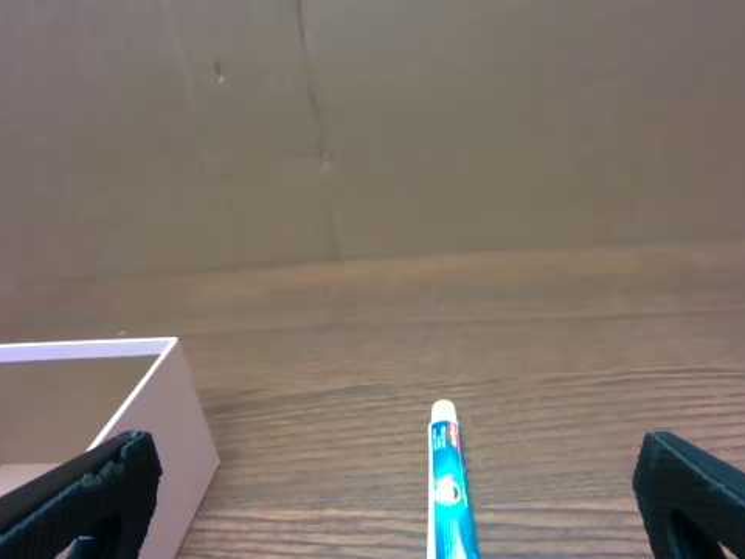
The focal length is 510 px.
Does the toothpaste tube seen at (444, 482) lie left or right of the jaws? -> right
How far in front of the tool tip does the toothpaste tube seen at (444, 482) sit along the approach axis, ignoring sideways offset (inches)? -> 5.8
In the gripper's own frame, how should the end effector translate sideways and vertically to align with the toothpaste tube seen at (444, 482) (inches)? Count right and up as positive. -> (1.2, -6.3)
